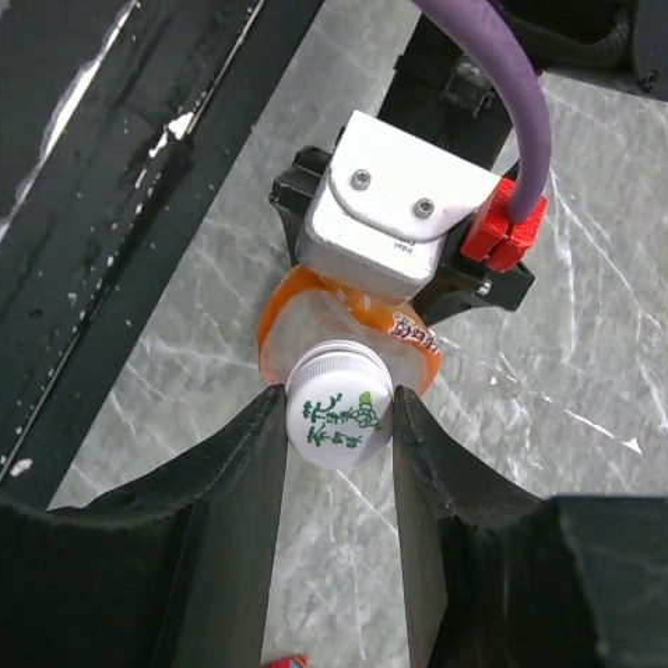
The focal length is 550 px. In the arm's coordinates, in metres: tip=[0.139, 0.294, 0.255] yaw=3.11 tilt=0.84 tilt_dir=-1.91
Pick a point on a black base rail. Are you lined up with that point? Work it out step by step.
Black base rail: pixel (55, 208)
Going straight down, the gripper lands at: (338, 400)
Gap right in the image ≈ -0.115 m
Gap up in the image ≈ 0.078 m
Image right, in the arm's axes = (cos(yaw), sin(yaw)) = (cos(3.11), sin(3.11)) = (-1.000, 0.032)
Image up, in the arm's axes = (-sin(yaw), cos(yaw)) = (-0.032, -1.000)
Move = gap right · image right + gap up · image up = -0.115 · (-1.000, 0.032) + 0.078 · (-0.032, -1.000) = (0.113, -0.082) m
New position = tip + move = (0.139, 0.294) + (0.113, -0.082) = (0.252, 0.212) m
Distance to move = √(0.113² + (-0.082)²) = 0.140 m
Lined up (within 0.02 m)? 0.140 ≥ 0.02, so no
